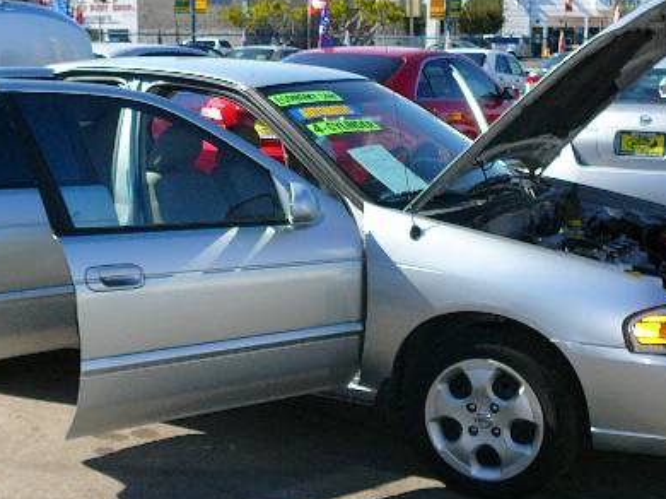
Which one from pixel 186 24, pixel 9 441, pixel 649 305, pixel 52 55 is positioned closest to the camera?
pixel 649 305

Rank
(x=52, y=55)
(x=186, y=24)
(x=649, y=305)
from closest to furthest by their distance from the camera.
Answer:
(x=649, y=305) → (x=52, y=55) → (x=186, y=24)

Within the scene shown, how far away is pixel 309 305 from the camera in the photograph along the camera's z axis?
4385 millimetres

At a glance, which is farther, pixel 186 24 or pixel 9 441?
pixel 186 24

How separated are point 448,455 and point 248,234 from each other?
3.75 feet

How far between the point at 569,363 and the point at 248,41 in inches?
2228

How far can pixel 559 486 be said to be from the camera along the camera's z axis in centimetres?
455

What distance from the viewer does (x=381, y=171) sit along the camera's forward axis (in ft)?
15.9

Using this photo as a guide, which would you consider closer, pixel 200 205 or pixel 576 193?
pixel 200 205

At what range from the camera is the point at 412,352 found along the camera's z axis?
447cm

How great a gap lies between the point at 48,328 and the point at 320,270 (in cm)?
161

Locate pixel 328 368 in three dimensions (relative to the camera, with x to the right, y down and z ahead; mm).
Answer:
(-17, 468, 4485)

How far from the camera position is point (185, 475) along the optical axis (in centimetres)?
463

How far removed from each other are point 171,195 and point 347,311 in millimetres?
836

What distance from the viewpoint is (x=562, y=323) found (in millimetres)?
4077

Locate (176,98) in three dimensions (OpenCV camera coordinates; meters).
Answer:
(-0.73, -0.70, 5.32)

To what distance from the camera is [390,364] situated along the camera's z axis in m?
4.50

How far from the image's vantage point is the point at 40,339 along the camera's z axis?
530cm

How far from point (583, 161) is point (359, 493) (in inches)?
187

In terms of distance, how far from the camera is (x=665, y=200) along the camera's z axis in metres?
8.29

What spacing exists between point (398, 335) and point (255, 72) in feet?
4.96

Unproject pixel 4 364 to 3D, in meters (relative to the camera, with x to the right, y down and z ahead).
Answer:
(-1.76, 0.62, 6.05)

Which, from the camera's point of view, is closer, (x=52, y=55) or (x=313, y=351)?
(x=313, y=351)
